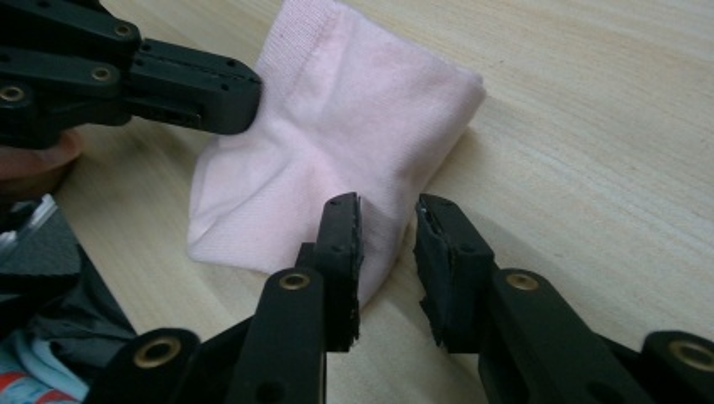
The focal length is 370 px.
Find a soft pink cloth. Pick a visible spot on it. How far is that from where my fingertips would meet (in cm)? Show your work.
Where the fingertips would meet: pixel (385, 223), depth ~ 11.2 cm
Soft pink cloth: pixel (371, 105), depth ~ 9.1 cm
Forward = object depth - fingertip depth = 9.1 - 11.2 = -2.1 cm
Right of the fingertips ~ -0.5 cm
Down from the fingertips ~ -3.1 cm
Straight-line distance = sqrt(forward**2 + right**2 + down**2) = sqrt((-2.1)**2 + (-0.5)**2 + (-3.1)**2) = 3.8 cm
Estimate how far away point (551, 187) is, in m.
0.111
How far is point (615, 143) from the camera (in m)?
0.110
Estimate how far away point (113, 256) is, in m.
0.156
